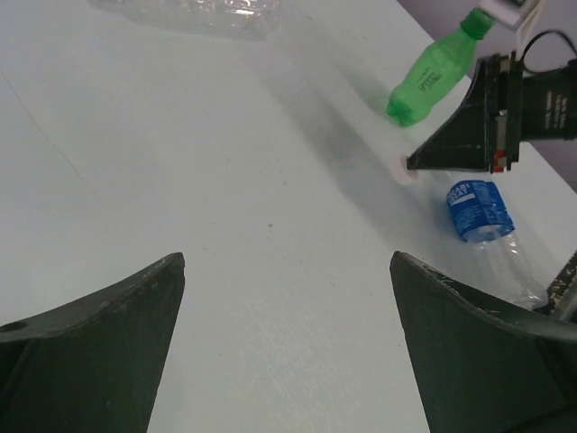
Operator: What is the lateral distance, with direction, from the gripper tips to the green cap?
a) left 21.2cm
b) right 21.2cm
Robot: b
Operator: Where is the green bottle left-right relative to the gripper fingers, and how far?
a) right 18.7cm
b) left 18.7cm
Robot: a
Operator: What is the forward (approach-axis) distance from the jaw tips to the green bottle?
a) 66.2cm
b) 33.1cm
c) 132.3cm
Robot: b
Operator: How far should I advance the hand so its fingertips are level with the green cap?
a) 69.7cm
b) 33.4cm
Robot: b
